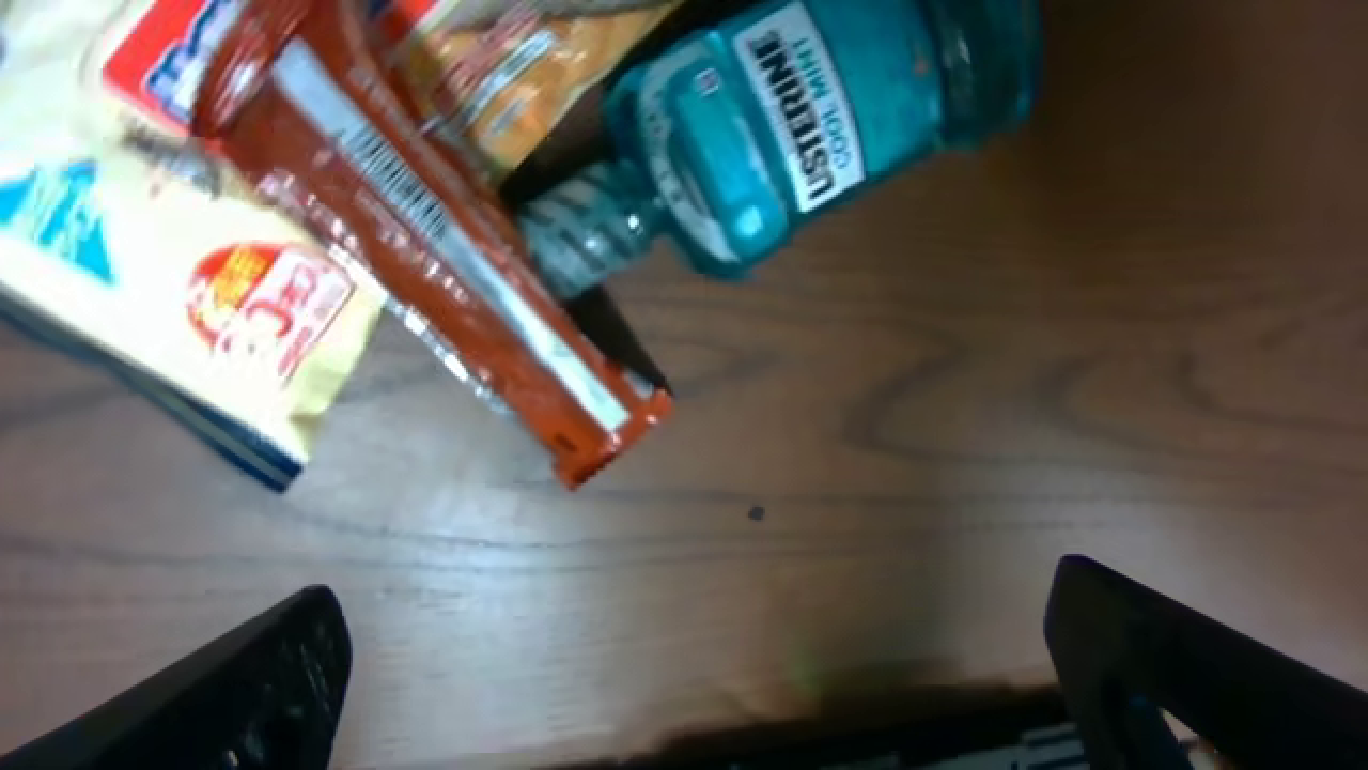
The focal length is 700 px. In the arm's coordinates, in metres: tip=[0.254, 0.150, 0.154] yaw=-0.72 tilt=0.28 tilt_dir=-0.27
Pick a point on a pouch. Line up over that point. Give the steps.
Pouch: at (184, 289)
Spot straight below the gripper: (571, 368)
Gap right in the picture: about -0.099 m
Gap up in the picture: about 0.030 m
Picture right, in the arm's axes = (cos(yaw), sin(yaw)) = (cos(-0.72), sin(-0.72)) = (0.752, -0.659)
Picture up, in the arm's axes = (-sin(yaw), cos(yaw)) = (0.659, 0.752)
Move = gap right * picture right + gap up * picture up = -0.099 * (0.752, -0.659) + 0.030 * (0.659, 0.752) = (-0.055, 0.088) m
New position = tip + move = (0.254, 0.150) + (-0.055, 0.088) = (0.199, 0.238) m
Distance to move = sqrt((-0.055)^2 + 0.088^2) = 0.104 m
Lined up before moving (within 0.02 m)? 0.104 >= 0.02, so no
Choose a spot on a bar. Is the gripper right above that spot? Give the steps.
Bar: at (439, 255)
Spot straight below the gripper: (571, 368)
Gap right in the picture: about -0.035 m
Gap up in the picture: about 0.038 m
Picture right, in the arm's axes = (cos(yaw), sin(yaw)) = (cos(-0.72), sin(-0.72)) = (0.752, -0.659)
Picture up, in the arm's axes = (-sin(yaw), cos(yaw)) = (0.659, 0.752)
Move = gap right * picture right + gap up * picture up = -0.035 * (0.752, -0.659) + 0.038 * (0.659, 0.752) = (-0.001, 0.052) m
New position = tip + move = (0.254, 0.150) + (-0.001, 0.052) = (0.253, 0.202) m
Distance to move = sqrt((-0.001)^2 + 0.052^2) = 0.052 m
Lined up (within 0.02 m)? 0.052 >= 0.02, so no
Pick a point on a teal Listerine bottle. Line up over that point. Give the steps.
Teal Listerine bottle: at (796, 125)
Spot straight below the gripper: (571, 368)
Gap right in the picture: about 0.068 m
Gap up in the picture: about 0.073 m
Picture right, in the arm's axes = (cos(yaw), sin(yaw)) = (cos(-0.72), sin(-0.72)) = (0.752, -0.659)
Picture up, in the arm's axes = (-sin(yaw), cos(yaw)) = (0.659, 0.752)
Move = gap right * picture right + gap up * picture up = 0.068 * (0.752, -0.659) + 0.073 * (0.659, 0.752) = (0.099, 0.010) m
New position = tip + move = (0.254, 0.150) + (0.099, 0.010) = (0.353, 0.160) m
Distance to move = sqrt(0.099^2 + 0.010^2) = 0.100 m
Lined up before moving (within 0.02 m)? 0.100 >= 0.02, so no
